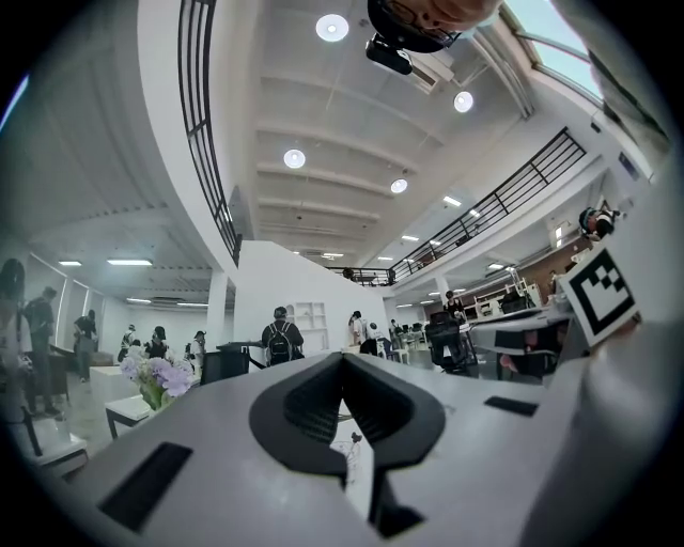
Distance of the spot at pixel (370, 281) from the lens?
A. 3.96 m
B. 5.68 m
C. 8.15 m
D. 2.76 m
C. 8.15 m
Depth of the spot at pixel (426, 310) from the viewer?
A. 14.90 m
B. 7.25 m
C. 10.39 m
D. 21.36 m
C. 10.39 m
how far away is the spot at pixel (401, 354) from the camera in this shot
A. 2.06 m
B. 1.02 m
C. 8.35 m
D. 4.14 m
D. 4.14 m
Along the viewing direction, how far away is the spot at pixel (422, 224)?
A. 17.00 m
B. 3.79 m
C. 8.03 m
C. 8.03 m
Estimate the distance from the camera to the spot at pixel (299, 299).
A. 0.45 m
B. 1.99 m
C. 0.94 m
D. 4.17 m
D. 4.17 m
